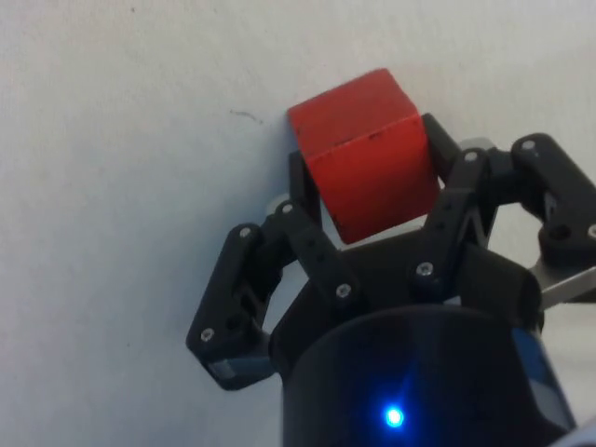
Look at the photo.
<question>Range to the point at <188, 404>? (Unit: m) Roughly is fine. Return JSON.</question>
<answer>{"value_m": 0.35}</answer>
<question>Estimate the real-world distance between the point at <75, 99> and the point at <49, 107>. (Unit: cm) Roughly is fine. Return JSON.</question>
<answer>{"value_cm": 1}</answer>
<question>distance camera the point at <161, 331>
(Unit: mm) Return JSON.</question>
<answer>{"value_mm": 313}</answer>
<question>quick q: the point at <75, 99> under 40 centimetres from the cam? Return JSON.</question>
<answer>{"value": true}</answer>
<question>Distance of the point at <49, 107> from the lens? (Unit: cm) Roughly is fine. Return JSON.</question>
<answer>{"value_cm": 23}</answer>
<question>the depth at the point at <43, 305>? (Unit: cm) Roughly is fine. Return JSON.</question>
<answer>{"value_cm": 28}</answer>
